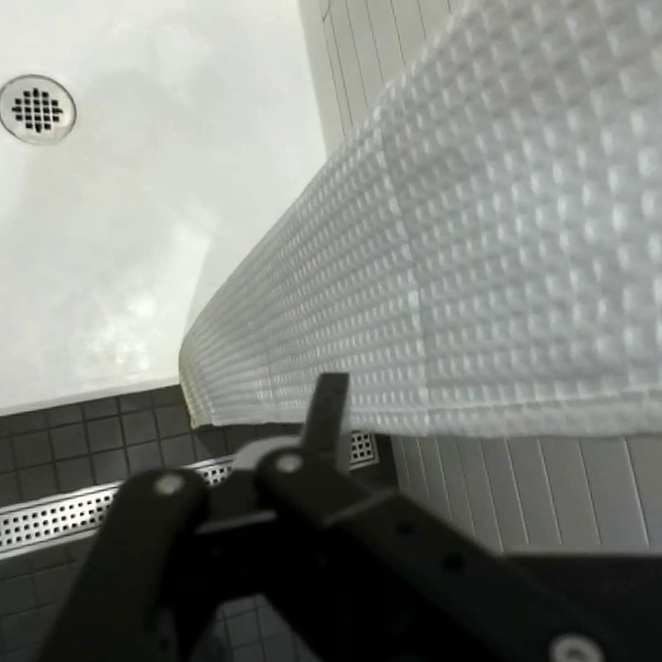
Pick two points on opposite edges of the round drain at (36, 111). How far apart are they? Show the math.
Physical size ~ 12.1 cm
Edges: (36, 75), (36, 143)
Apparent size = 143 - 75 = 68 px
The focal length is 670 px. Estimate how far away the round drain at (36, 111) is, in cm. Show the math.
Depth = focal length * physical size / apparent size = 670 * 12.1 / 68 = 119.2 cm
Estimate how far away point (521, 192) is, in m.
0.192
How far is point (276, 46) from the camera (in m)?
1.315
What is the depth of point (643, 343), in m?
0.150
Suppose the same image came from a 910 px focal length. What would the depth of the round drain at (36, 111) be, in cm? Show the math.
Depth = focal length * physical size / apparent size = 910 * 12.1 / 68 = 161.9 cm
